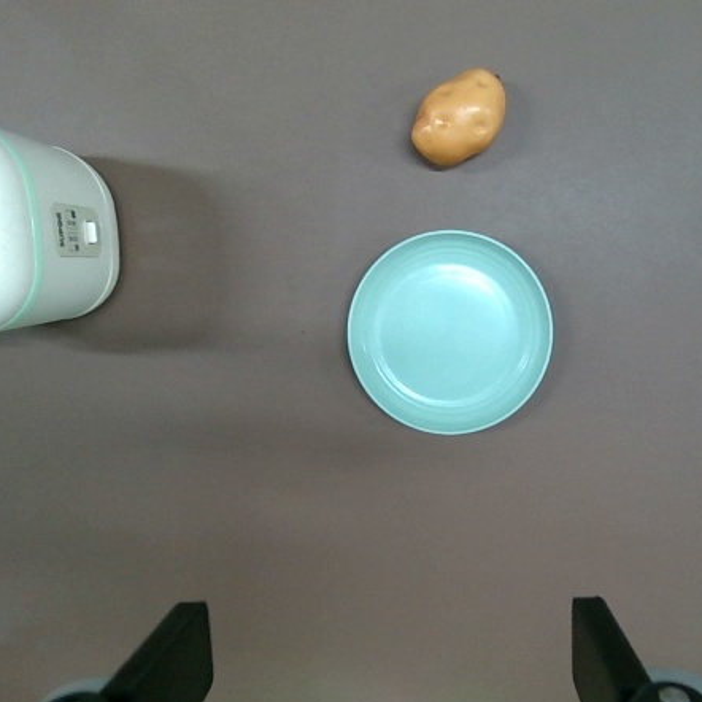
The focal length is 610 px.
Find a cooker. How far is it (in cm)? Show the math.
Location: (8, 223)
Edge pixels: (20, 137), (20, 327)
Size in pixels = 327 − 137 = 190 px
Real size ≈ 14.8 cm
Depth = focal length × real size / size in pixels = 610 × 14.8 / 190 = 47.5 cm
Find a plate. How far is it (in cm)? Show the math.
Location: (450, 331)
Edge pixels: (347, 332), (553, 332)
Size in pixels = 553 − 347 = 206 px
Real size ≈ 20.0 cm
Depth = focal length × real size / size in pixels = 610 × 20.0 / 206 = 59.2 cm
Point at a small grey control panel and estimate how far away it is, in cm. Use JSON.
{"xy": [77, 235], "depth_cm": 50.9}
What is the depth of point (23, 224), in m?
0.447
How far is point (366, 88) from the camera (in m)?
0.573
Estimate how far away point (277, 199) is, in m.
0.594
